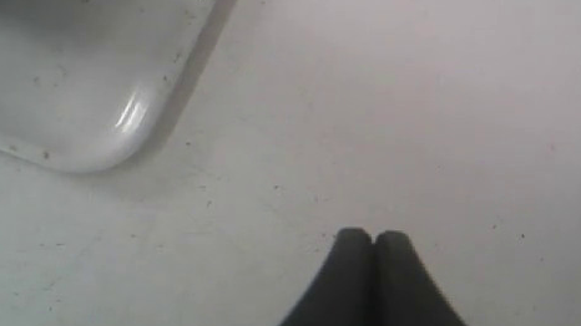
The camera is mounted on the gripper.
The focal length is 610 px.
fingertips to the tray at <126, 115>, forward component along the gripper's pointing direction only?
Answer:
The approach depth from the fingertips to the tray at <126, 115> is about 0.167 metres.
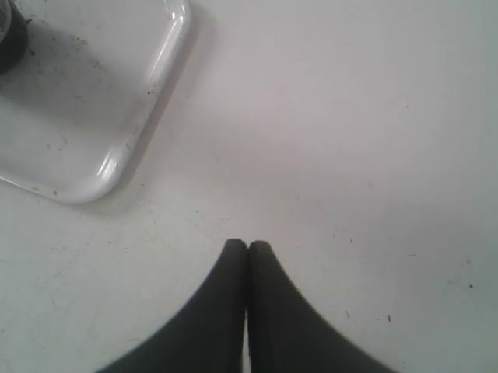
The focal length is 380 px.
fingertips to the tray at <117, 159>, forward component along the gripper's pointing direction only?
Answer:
The approach depth from the fingertips to the tray at <117, 159> is about 0.173 metres.
